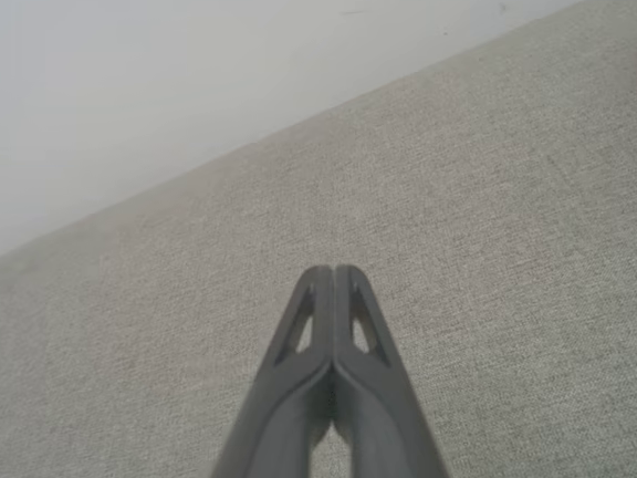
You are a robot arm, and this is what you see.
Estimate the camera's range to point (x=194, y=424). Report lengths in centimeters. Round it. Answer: 24
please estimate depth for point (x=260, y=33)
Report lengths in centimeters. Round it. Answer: 56
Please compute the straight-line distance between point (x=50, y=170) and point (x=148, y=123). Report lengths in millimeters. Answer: 129
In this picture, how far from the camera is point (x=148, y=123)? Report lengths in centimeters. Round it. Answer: 60
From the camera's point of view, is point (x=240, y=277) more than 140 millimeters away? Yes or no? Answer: Yes.
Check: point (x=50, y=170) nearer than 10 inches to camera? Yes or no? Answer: No.
